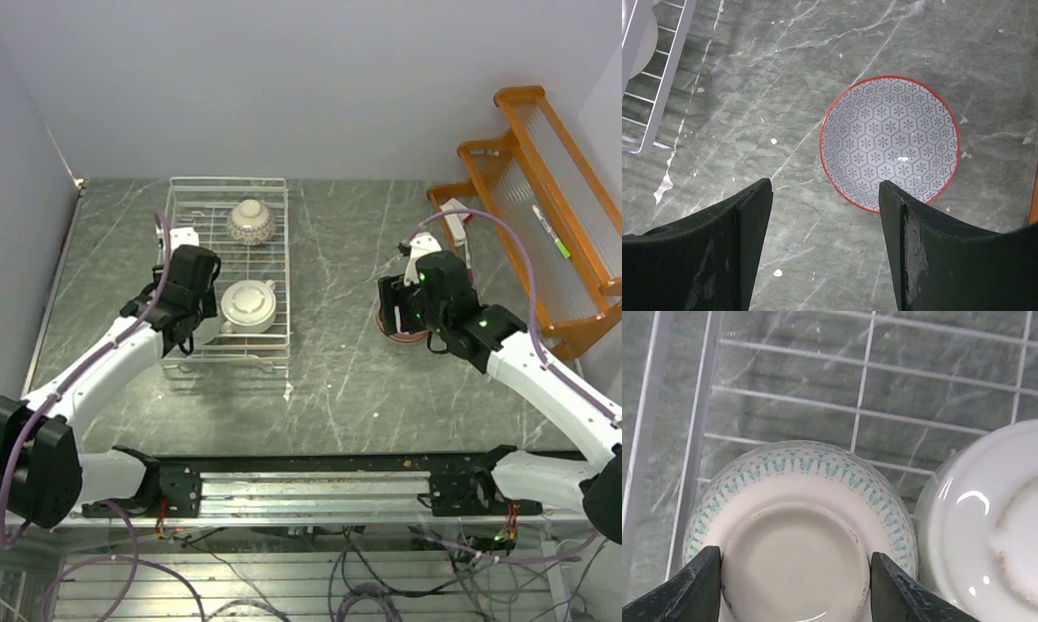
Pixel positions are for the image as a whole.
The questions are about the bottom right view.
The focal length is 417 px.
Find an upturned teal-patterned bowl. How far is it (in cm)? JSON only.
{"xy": [797, 601], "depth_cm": 14.6}
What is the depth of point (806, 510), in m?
0.15
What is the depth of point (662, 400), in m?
0.28
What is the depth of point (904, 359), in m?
0.27
